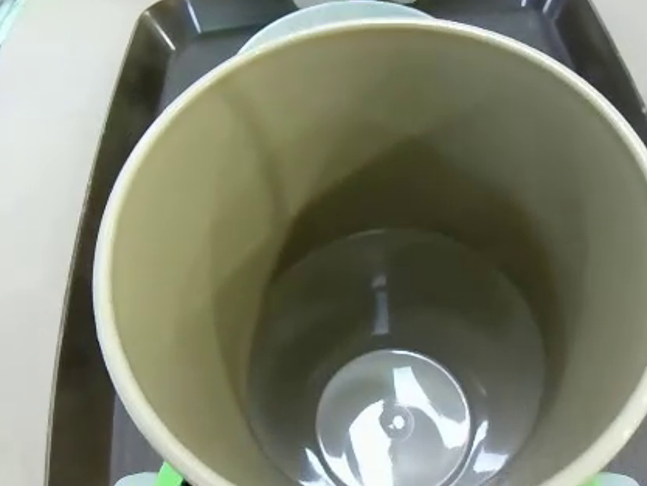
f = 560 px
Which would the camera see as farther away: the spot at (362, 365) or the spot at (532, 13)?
spot at (532, 13)
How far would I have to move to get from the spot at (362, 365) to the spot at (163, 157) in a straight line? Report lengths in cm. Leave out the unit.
10.0
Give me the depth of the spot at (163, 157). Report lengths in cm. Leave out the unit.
9.2
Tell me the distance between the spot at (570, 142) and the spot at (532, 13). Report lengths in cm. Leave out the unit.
28.1
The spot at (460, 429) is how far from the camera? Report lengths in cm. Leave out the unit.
15.5
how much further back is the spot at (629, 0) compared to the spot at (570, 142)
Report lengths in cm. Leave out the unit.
23.6
